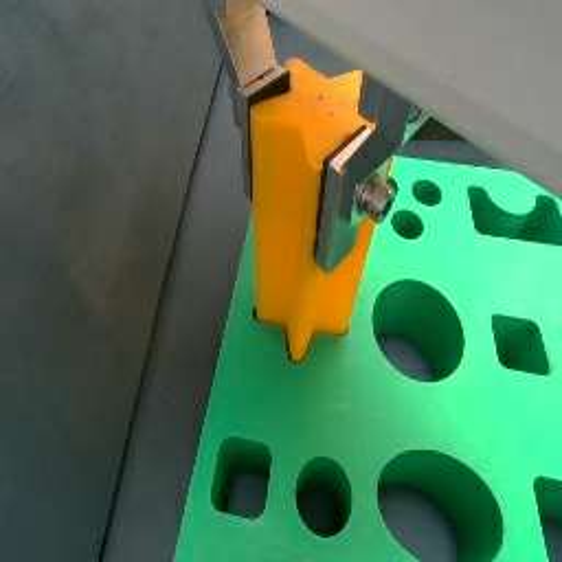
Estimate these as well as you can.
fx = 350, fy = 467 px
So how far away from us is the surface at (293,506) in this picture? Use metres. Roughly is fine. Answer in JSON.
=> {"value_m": 0.16}
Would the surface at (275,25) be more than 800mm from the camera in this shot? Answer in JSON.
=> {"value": false}
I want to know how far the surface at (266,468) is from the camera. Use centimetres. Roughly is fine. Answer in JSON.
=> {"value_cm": 18}
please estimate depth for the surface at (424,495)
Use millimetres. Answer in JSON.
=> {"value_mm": 197}
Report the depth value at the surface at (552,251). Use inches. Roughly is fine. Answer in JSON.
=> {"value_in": 9}
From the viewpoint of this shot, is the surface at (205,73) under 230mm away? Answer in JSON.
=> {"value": false}
